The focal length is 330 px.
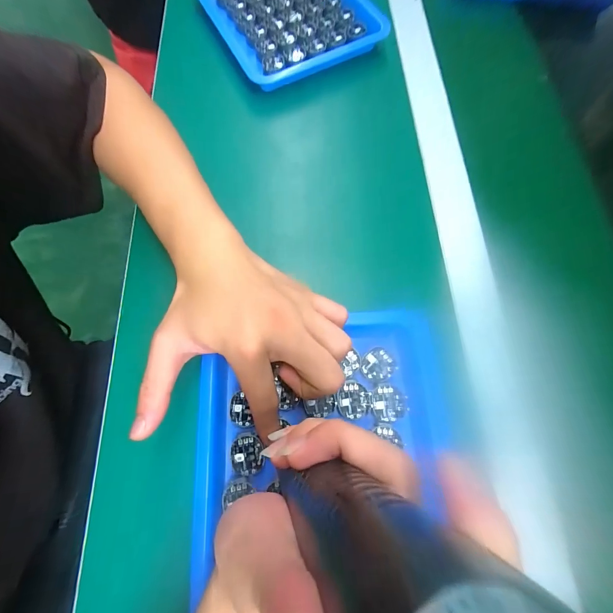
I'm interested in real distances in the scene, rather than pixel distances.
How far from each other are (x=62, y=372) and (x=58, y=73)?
0.260m

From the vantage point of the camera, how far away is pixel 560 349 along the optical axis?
36.94 inches

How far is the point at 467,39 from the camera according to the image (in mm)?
515

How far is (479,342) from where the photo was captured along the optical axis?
3.461 feet

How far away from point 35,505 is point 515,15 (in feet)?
2.714

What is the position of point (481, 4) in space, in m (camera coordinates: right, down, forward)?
(0.248, -0.434, 0.463)

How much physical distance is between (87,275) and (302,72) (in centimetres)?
95.6

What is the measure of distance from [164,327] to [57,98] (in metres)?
0.177

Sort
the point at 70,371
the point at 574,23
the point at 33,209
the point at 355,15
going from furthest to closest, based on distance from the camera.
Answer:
the point at 574,23
the point at 355,15
the point at 70,371
the point at 33,209

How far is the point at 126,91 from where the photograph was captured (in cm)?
26.7

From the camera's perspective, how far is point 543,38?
509 mm

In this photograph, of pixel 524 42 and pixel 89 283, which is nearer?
pixel 524 42

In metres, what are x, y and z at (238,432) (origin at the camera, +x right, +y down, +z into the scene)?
(-0.054, 0.095, 0.255)

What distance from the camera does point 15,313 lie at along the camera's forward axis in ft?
0.755

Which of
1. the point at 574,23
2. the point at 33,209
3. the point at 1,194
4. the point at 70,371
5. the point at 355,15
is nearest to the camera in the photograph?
the point at 1,194

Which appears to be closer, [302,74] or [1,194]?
[1,194]

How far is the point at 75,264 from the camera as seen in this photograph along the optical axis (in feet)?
3.133

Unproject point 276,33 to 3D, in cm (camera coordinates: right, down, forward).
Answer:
(-3.8, -33.4, 37.3)

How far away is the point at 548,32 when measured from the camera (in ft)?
1.641

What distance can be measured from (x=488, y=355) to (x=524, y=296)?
208 mm

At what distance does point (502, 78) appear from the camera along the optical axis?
57.7cm

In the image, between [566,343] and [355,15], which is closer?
[355,15]

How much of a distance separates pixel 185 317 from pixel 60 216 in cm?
18.5
